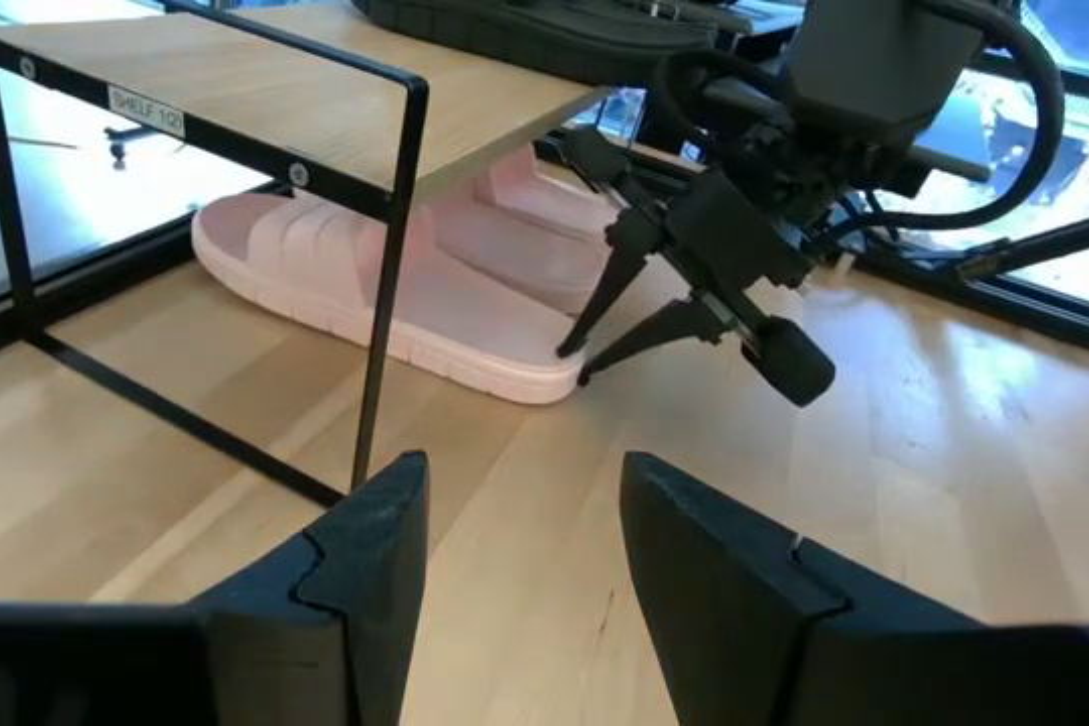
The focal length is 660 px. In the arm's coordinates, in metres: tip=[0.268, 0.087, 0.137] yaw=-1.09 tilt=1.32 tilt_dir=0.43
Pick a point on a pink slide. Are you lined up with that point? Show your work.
Pink slide: pixel (289, 251)
Where the gripper would land if it went straight down: below the picture
Error right in the picture: about -0.089 m
Error up in the picture: about 0.286 m
Picture right, in the arm's axes = (cos(yaw), sin(yaw)) = (cos(-1.09), sin(-1.09)) = (0.462, -0.887)
Picture up, in the arm's axes = (-sin(yaw), cos(yaw)) = (0.887, 0.462)
Move = error right * picture right + error up * picture up = -0.089 * (0.462, -0.887) + 0.286 * (0.887, 0.462) = (0.213, 0.211) m
Target = tip + move = (0.268, 0.087) + (0.213, 0.211) = (0.481, 0.298) m
Length of the move = sqrt(0.213^2 + 0.211^2) = 0.300 m
Lined up (within 0.02 m)? 0.300 >= 0.02, so no
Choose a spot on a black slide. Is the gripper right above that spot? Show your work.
Black slide: pixel (589, 41)
Where the gripper would land if it went straight down: below the picture
Error right in the picture: about 0.060 m
Error up in the picture: about 0.329 m
Picture right, in the arm's axes = (cos(yaw), sin(yaw)) = (cos(-1.09), sin(-1.09)) = (0.462, -0.887)
Picture up, in the arm's axes = (-sin(yaw), cos(yaw)) = (0.887, 0.462)
Move = error right * picture right + error up * picture up = 0.060 * (0.462, -0.887) + 0.329 * (0.887, 0.462) = (0.320, 0.099) m
Target = tip + move = (0.268, 0.087) + (0.320, 0.099) = (0.588, 0.186) m
Length of the move = sqrt(0.320^2 + 0.099^2) = 0.335 m
Lined up (within 0.02 m)? 0.335 >= 0.02, so no
